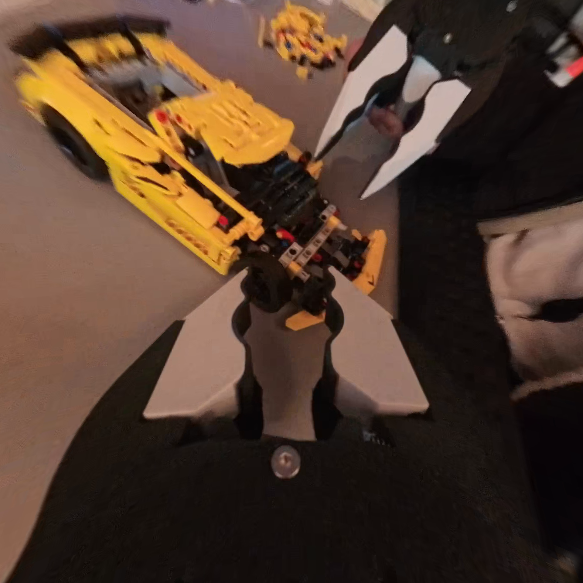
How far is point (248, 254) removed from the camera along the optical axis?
162 mm

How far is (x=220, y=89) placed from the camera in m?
0.162

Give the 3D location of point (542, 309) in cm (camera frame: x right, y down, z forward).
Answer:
(28.9, 2.1, 28.2)

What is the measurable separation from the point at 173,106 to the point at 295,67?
1.001 feet

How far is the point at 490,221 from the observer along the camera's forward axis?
1.028 ft

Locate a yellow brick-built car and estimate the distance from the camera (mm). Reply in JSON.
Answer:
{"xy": [246, 126], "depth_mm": 154}

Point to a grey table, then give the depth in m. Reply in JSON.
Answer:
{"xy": [79, 284], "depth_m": 0.153}

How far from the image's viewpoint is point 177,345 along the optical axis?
0.268 feet

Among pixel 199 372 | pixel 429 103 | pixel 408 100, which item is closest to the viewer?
pixel 199 372

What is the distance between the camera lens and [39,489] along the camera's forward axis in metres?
0.113

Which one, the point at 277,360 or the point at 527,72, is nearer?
the point at 277,360

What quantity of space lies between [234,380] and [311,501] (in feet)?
0.114

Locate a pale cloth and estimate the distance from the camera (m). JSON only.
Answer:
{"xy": [536, 299], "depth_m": 0.289}

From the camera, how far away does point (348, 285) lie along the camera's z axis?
0.114 meters

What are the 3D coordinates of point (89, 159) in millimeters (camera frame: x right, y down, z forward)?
(-136, -89, 164)

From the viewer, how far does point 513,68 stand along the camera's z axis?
0.907 ft

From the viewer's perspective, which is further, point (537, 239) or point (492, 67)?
point (537, 239)

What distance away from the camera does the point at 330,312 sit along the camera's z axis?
110mm

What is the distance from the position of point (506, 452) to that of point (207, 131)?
11.49 inches

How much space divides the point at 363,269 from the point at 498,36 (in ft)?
0.602
